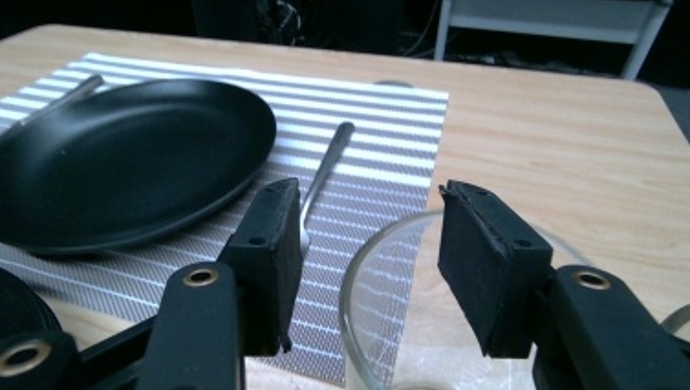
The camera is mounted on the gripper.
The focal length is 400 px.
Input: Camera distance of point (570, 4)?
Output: 147.3 centimeters
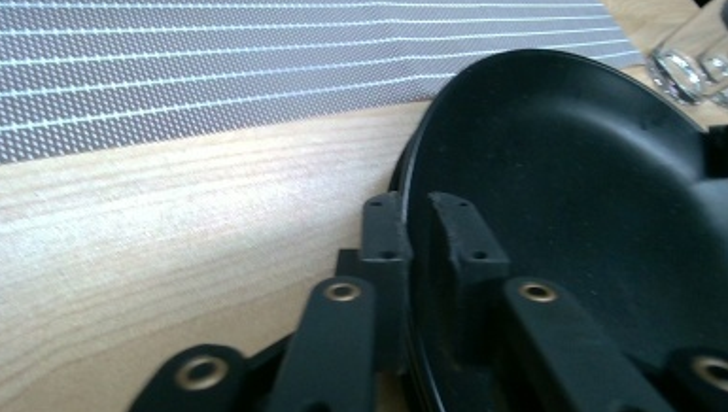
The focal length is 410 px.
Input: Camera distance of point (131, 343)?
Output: 11.8 centimeters
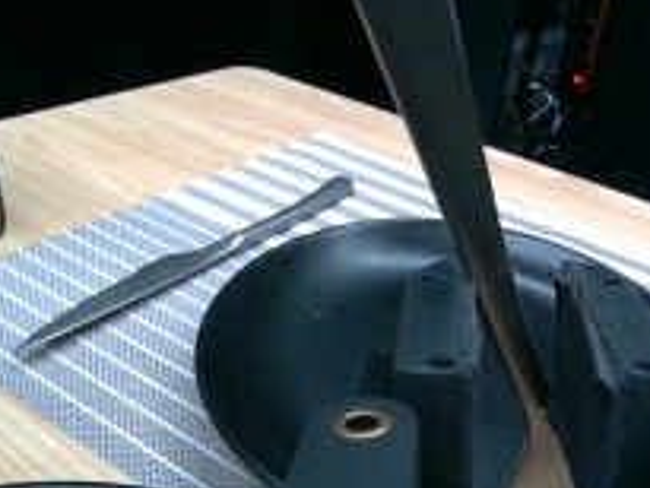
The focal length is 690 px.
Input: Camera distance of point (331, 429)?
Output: 7.0 centimeters
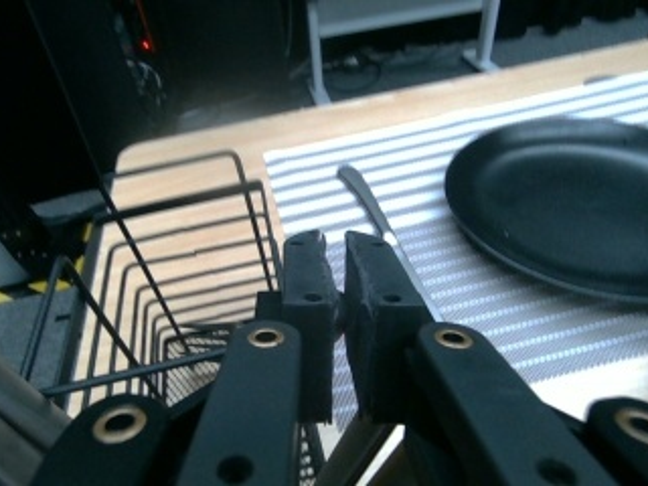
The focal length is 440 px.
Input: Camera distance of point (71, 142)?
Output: 122.4 centimeters
